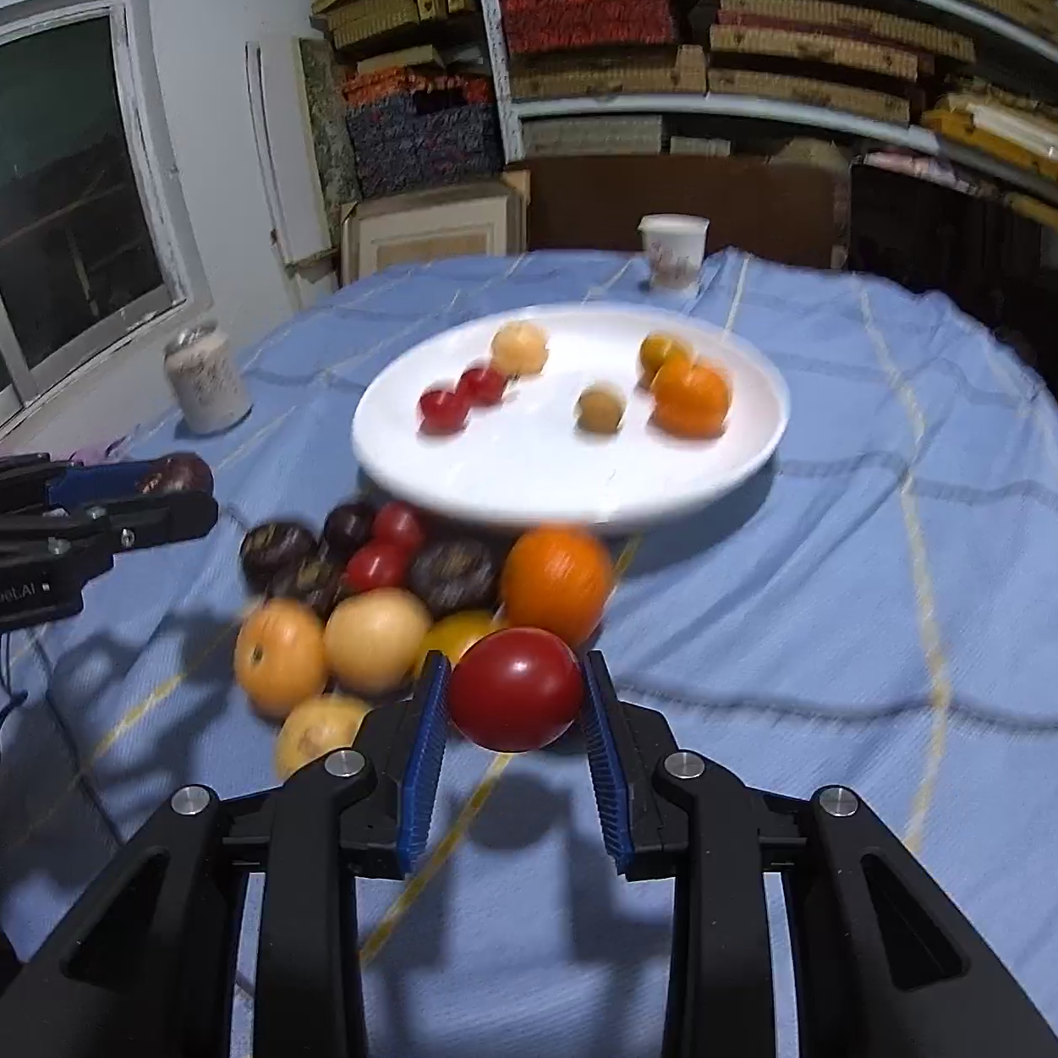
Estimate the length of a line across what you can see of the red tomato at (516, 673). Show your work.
Real size ≈ 2.9 cm
Endpoints: (516, 627), (516, 753)
Size in the image = 753 − 627 = 126 px
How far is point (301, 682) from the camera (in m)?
0.18
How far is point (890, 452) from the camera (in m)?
0.25
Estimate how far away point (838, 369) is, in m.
0.36
